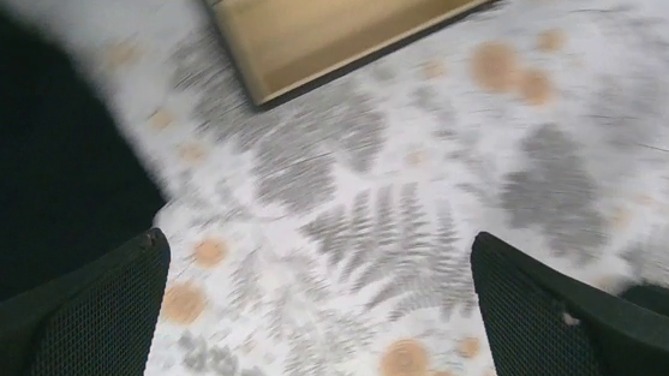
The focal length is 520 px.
**Question:** Please report the left/right offset of the garment at (35,189) from the gripper.
(A) right 0.161 metres
(B) left 0.161 metres
**Answer:** (B) left 0.161 metres

**Question:** Tell me whether the jaws would still fall short of the garment at (35,189) once pushed 0.046 metres along their axis.
(A) No
(B) Yes
**Answer:** (B) Yes

